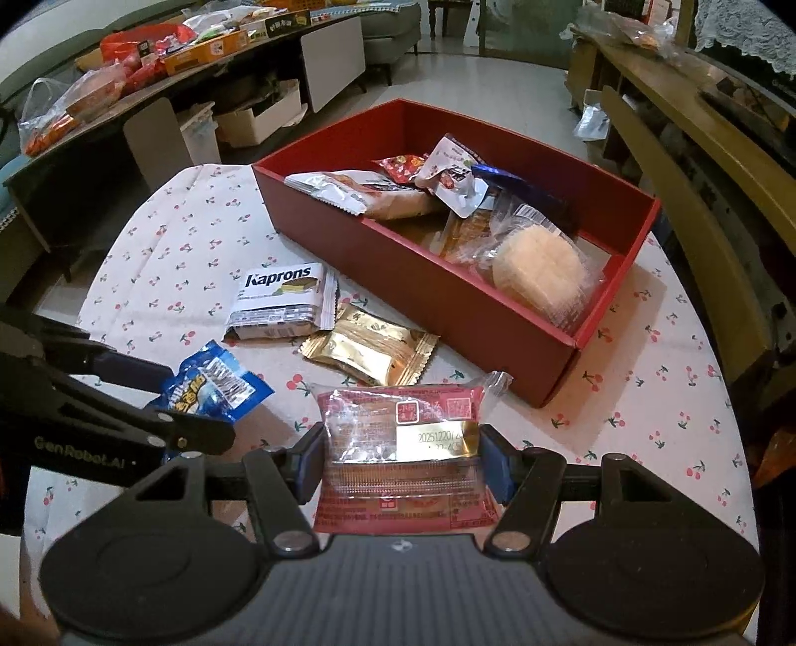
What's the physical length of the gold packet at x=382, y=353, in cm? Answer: 7.1 centimeters
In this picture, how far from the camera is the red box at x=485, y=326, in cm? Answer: 19.6 centimeters
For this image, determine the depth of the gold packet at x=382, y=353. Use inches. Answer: 9.1 inches
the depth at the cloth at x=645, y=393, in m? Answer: 0.214 meters
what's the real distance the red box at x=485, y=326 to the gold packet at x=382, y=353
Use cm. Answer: 6.8 centimeters
